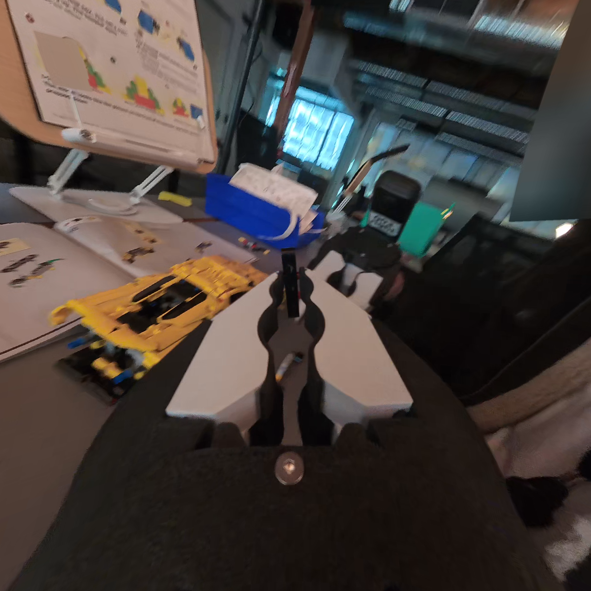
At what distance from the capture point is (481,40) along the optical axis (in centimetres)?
254.9

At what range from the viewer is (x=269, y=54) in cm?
490.4

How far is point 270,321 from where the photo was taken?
9.9cm

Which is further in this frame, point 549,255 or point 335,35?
point 335,35

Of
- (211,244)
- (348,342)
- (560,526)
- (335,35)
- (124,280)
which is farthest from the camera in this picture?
(335,35)

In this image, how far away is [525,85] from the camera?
3.775m

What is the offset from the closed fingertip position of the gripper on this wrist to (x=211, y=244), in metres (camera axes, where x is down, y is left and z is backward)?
(-0.089, 0.172, -0.354)

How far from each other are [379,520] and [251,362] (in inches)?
1.89

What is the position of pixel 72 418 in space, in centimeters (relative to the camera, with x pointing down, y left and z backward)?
(8.5, 15.4, -17.1)

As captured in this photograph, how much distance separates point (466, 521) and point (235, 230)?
2.168ft

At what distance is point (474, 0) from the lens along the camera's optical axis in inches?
92.73

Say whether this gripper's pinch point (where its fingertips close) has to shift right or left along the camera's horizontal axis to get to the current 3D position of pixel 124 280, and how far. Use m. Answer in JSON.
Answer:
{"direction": "left", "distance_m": 0.197}

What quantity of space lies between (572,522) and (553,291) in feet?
0.639

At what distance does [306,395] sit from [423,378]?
0.675 feet

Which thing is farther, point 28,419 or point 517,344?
point 517,344

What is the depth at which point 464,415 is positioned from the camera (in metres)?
0.064

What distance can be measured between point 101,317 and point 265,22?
6540mm

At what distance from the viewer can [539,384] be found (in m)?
0.252

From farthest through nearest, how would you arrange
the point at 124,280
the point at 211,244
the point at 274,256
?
1. the point at 274,256
2. the point at 211,244
3. the point at 124,280

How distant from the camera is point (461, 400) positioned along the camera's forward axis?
1.050 ft

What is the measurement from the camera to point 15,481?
137mm

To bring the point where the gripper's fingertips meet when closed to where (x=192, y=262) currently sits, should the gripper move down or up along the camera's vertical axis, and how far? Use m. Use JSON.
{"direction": "up", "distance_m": 0.024}

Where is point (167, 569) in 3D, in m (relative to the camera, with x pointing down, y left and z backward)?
(0.042, 0.020, -0.038)

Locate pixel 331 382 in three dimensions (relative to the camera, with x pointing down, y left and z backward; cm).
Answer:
(2.5, -1.0, -7.1)

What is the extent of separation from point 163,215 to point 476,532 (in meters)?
0.639

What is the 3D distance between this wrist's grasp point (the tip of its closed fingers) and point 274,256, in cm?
44.0
